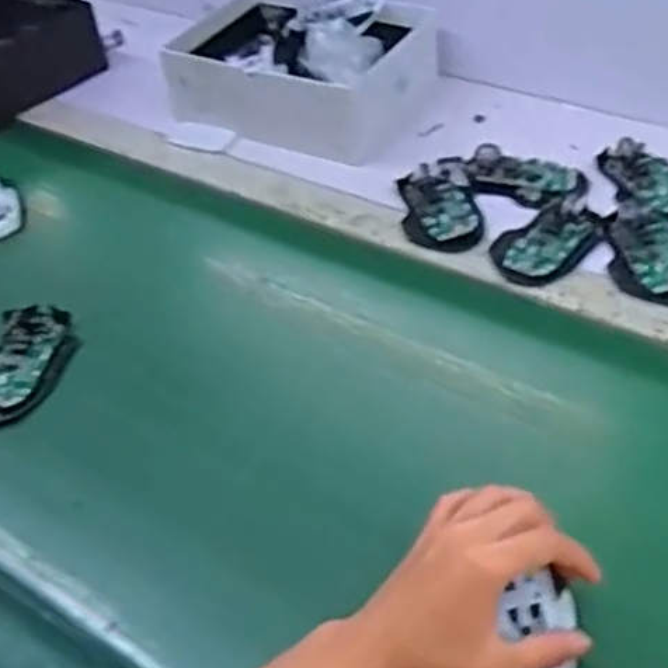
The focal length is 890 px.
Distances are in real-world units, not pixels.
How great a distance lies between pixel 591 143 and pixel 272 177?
33.1 centimetres

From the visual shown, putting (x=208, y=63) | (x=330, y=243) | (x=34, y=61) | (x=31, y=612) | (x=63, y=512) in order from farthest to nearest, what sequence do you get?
(x=34, y=61)
(x=208, y=63)
(x=330, y=243)
(x=63, y=512)
(x=31, y=612)

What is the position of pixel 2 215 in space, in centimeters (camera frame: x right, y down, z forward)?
(-31.8, -11.4, 86.2)

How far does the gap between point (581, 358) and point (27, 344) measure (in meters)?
0.440

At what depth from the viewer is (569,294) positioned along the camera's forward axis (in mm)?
719

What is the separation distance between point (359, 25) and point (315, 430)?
1.513 ft

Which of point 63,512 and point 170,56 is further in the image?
point 170,56

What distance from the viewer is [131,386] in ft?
2.328

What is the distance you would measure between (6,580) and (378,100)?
560mm

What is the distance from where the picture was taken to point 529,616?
1.657 feet

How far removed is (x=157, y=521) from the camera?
2.230 feet

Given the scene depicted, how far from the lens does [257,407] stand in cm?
70.1

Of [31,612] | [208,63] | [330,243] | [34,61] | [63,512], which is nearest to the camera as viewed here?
[31,612]

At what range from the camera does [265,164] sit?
36.30 inches

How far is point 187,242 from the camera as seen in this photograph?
2.902 feet

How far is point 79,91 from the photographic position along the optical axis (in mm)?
1068

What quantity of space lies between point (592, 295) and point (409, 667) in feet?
1.172

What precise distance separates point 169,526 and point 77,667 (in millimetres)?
142

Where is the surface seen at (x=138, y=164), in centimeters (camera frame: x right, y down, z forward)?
(-19.6, -17.0, 89.3)

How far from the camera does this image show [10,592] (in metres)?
0.583

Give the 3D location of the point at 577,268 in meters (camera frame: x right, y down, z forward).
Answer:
(0.203, -0.054, 0.734)

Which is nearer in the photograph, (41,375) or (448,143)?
(41,375)

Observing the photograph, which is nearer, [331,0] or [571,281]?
[571,281]
